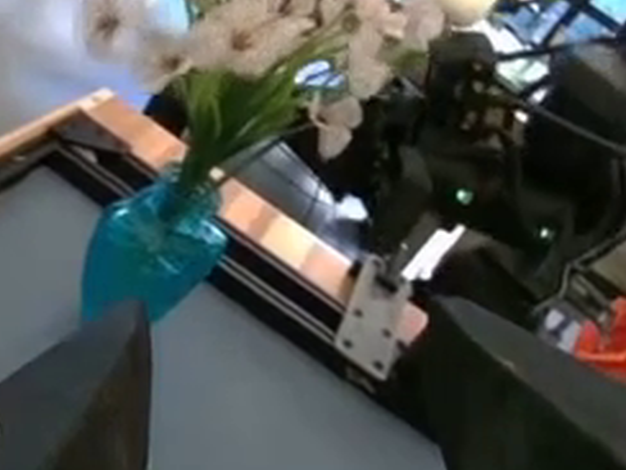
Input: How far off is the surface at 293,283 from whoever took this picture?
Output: 0.736 meters
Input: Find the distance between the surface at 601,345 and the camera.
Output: 0.255 meters
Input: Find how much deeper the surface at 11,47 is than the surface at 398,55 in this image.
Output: 2.190 meters
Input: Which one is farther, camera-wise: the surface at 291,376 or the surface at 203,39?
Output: the surface at 291,376
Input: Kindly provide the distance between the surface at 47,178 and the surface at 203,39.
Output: 0.305 meters
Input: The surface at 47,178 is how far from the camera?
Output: 0.664 meters
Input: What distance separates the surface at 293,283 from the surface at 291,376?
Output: 0.103 meters
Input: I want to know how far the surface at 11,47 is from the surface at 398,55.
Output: 2.480 meters
